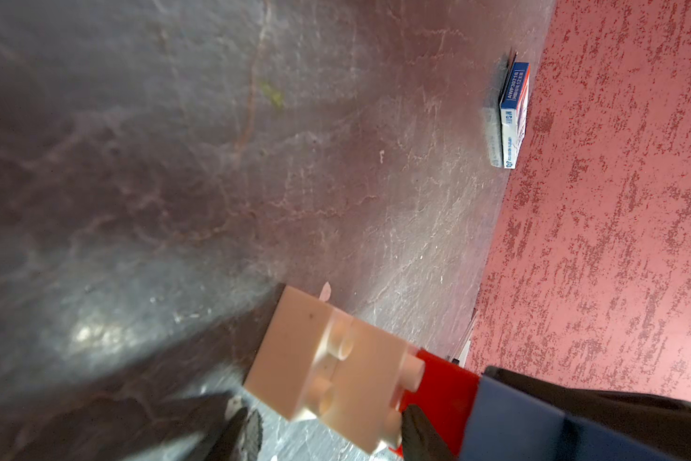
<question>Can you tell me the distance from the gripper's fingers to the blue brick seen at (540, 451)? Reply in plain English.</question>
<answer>The distance from the fingertips to the blue brick seen at (540, 451) is 2.1 in.</answer>
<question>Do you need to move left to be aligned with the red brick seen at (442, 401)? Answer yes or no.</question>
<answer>no</answer>
